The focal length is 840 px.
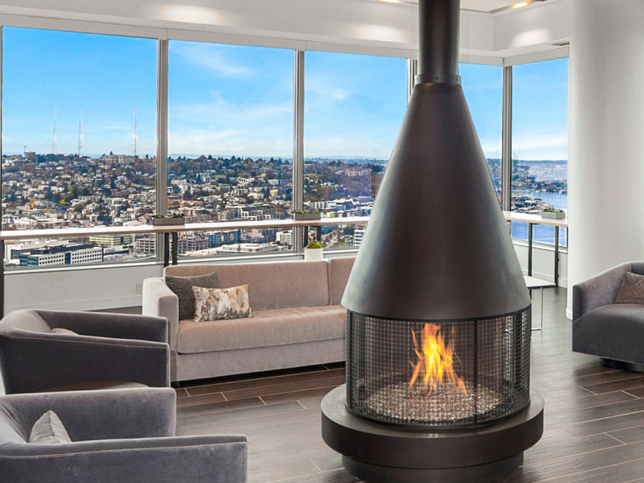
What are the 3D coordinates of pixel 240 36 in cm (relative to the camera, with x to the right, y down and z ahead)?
(-82, -215, 925)

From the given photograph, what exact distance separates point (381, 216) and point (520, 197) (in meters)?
6.39

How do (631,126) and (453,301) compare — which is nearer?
(453,301)

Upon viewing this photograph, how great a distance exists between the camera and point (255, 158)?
30.9 ft

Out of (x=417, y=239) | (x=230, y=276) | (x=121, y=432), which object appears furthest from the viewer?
(x=230, y=276)

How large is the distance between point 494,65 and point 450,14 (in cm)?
648

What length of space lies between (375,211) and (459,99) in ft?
2.22

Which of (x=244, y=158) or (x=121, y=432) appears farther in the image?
(x=244, y=158)

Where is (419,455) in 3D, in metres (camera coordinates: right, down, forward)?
(0.44, 0.97, 3.70)

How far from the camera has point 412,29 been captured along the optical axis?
9.39 meters

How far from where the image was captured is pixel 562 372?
19.0 feet

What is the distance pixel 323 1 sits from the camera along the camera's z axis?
8.99 m

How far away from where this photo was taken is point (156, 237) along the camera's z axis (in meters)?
9.19

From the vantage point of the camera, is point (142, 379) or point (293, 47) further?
point (293, 47)

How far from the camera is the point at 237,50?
9305 mm

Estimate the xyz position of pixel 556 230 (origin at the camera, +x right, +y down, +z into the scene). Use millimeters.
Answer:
(2525, -125, 8785)

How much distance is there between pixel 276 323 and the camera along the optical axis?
6011 millimetres

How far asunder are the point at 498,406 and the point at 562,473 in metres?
0.46

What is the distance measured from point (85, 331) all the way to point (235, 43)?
5.37 m

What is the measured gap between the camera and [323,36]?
9030 millimetres

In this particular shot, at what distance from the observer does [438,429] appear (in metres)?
3.77

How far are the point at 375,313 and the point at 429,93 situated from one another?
1.09m

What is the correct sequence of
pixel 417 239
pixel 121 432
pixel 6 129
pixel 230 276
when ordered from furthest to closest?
pixel 6 129
pixel 230 276
pixel 417 239
pixel 121 432
